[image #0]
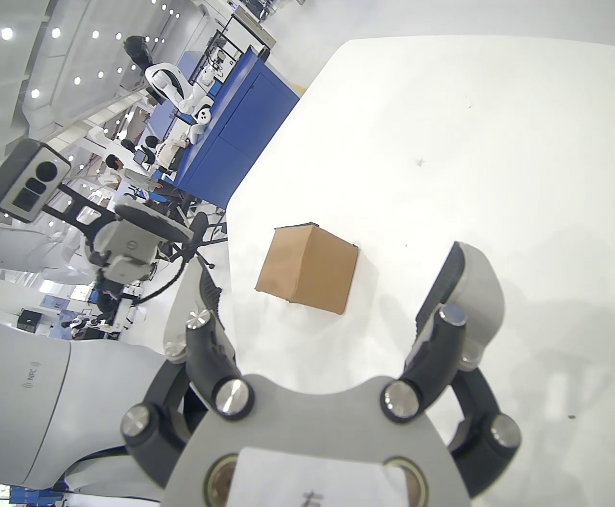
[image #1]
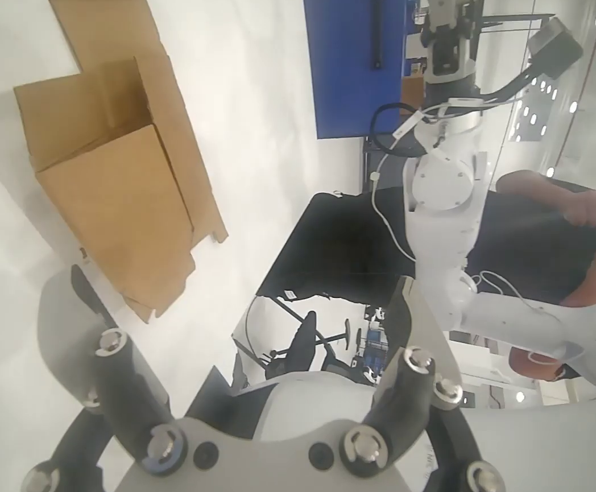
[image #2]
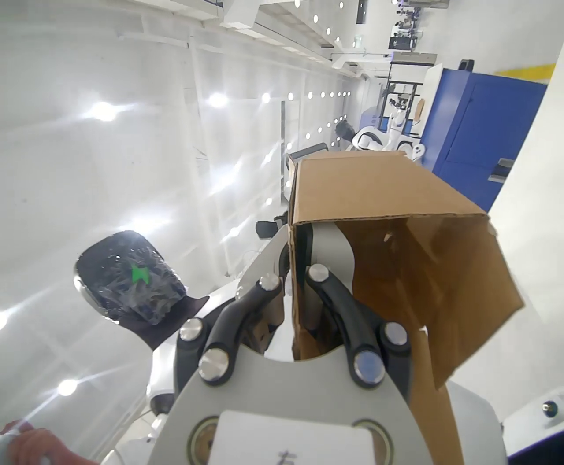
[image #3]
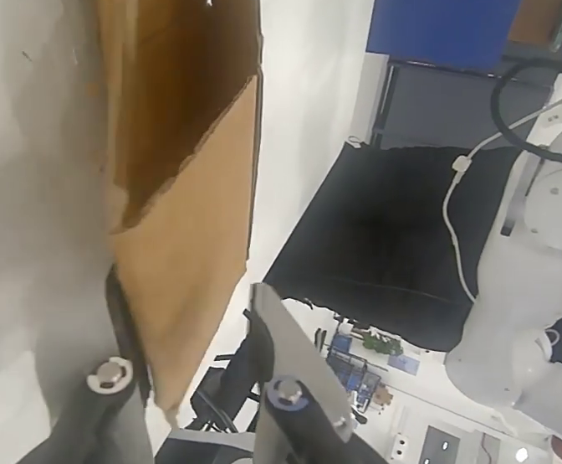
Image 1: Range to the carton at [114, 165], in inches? Its depth is about 5.7 inches.
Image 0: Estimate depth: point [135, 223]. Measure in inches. 8.2 inches.
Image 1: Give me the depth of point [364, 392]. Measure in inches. Depth: 16.0 inches.
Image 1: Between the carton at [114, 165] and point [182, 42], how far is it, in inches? 6.1 inches or so.
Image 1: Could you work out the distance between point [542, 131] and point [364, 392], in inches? Close to 252.4 inches.
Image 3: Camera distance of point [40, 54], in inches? Point [40, 54] sits about 4.4 inches away.
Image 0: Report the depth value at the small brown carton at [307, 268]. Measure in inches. Roughly 9.3 inches.
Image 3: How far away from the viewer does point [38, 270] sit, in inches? The depth is 5.0 inches.
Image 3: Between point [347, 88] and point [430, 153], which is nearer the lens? Pretty sure it's point [347, 88].
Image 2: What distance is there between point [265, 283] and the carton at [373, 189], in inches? 2.8 inches or so.
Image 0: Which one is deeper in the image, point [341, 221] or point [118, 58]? It's point [118, 58].
